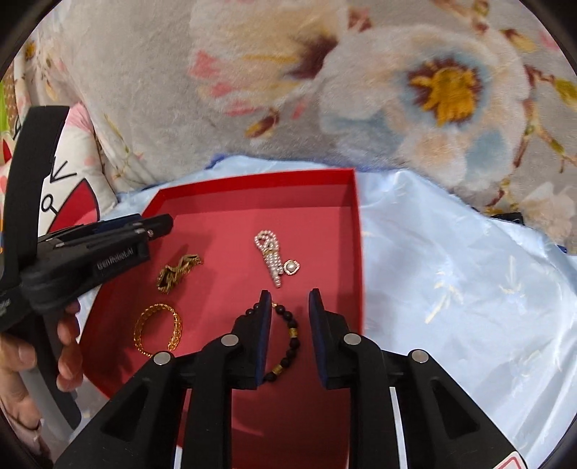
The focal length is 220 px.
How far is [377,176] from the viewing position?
0.682ft

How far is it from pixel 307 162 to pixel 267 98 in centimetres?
8.6

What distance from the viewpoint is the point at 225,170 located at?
27.6 centimetres

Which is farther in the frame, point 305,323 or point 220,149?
point 220,149

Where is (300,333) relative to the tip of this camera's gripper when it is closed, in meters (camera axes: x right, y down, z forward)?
(0.007, 0.033, 0.033)

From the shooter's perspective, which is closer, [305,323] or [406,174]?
[305,323]

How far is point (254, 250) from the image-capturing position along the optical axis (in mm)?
220

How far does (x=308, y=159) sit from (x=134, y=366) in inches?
11.76

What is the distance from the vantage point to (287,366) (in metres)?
0.146

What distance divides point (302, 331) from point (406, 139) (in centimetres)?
19.9

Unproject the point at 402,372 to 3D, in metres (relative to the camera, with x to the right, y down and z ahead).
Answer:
(0.041, 0.048, 0.064)

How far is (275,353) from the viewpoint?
0.507 feet

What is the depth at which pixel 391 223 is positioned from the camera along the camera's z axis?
0.647 ft

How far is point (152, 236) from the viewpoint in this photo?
15.4 centimetres

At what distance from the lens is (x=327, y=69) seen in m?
0.151

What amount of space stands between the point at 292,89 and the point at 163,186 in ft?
0.928

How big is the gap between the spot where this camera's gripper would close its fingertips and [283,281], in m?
0.064

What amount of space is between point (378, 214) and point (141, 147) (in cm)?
37.7

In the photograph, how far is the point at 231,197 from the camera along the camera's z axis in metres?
0.247

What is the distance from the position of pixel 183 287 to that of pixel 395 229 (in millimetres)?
217

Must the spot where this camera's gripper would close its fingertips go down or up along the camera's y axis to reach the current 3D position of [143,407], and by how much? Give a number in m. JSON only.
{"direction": "down", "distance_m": 0.017}

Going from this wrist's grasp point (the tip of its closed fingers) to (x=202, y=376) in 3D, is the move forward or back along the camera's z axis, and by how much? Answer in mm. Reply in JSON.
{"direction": "back", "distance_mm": 72}

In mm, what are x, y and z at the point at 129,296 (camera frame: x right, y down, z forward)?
(-184, 61, 202)

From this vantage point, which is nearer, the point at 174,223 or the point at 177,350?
the point at 177,350

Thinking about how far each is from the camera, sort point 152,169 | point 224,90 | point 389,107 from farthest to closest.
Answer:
point 152,169 > point 224,90 > point 389,107

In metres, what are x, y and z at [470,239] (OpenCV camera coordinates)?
(0.173, -0.003, 0.163)

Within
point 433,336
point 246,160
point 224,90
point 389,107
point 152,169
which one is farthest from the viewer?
point 152,169
